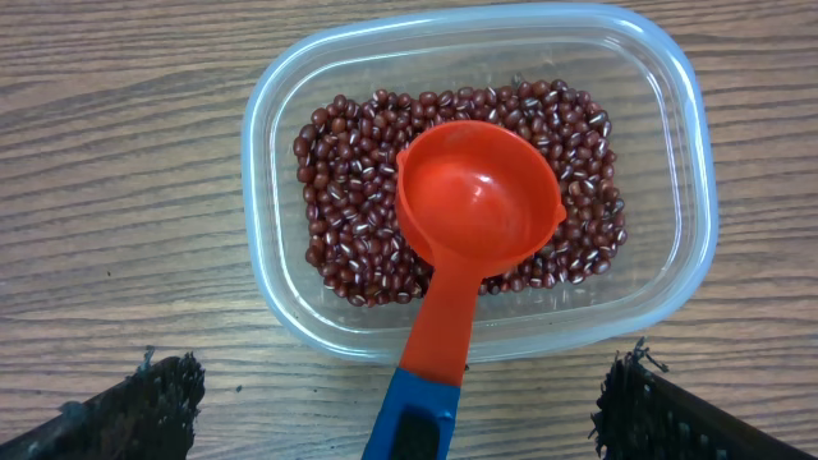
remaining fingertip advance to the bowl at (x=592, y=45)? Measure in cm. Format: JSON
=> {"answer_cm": 9.3}
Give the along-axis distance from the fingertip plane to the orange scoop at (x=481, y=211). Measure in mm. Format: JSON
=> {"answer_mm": 90}
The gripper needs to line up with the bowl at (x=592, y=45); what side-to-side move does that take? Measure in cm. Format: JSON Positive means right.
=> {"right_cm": 6.8}
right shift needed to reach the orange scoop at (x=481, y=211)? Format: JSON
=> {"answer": true}
